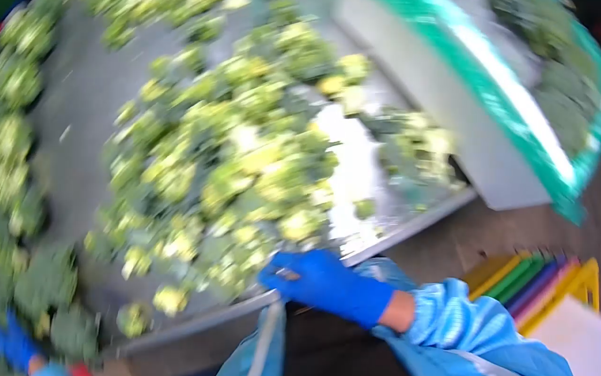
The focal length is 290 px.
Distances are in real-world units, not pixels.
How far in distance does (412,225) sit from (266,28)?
486 mm

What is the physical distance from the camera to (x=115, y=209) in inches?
18.56

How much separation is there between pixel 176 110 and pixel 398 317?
1.554 feet

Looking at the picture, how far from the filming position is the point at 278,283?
1.138ft

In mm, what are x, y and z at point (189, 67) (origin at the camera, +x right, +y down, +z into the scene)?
(-223, -236, 512)

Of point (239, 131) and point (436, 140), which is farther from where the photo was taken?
point (436, 140)

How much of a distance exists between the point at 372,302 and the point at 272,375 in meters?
0.143

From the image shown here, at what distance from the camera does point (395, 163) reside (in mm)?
491

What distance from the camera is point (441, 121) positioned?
0.500 metres

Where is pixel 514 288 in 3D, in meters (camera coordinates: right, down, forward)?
(0.824, 0.401, 0.851)

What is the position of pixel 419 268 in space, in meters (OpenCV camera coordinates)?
(0.693, 0.475, 1.562)

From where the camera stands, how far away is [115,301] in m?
0.506

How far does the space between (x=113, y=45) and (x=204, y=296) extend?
590 mm

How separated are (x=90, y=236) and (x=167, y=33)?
0.471 m

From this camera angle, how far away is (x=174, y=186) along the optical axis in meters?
0.450

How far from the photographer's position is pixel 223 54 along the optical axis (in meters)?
0.545

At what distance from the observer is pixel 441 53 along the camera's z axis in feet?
1.231

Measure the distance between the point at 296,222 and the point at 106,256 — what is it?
1.281ft

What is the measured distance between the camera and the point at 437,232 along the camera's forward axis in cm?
139.1
